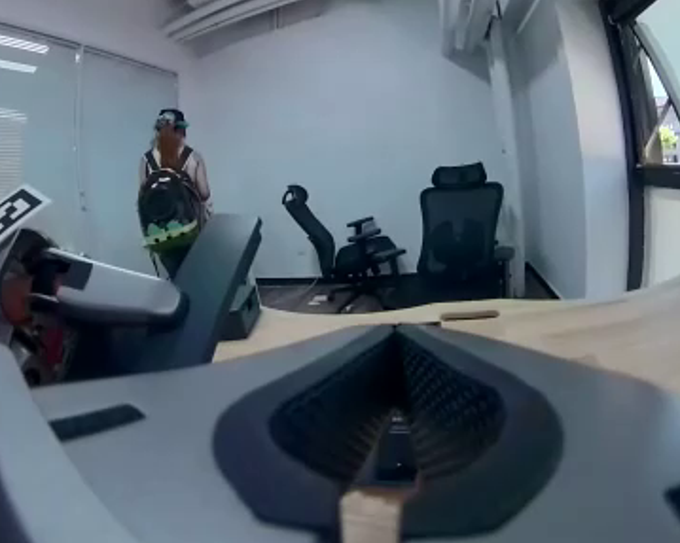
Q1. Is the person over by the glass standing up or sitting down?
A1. The person is standing up.

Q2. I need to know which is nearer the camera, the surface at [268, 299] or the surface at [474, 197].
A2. the surface at [474, 197]

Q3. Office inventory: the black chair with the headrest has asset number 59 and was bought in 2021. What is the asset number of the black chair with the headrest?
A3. Its asset number is 59.

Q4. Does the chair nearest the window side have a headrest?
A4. Yes, it does.

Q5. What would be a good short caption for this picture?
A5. Gripper's view of an office room

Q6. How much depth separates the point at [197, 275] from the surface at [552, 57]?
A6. 0.69 m

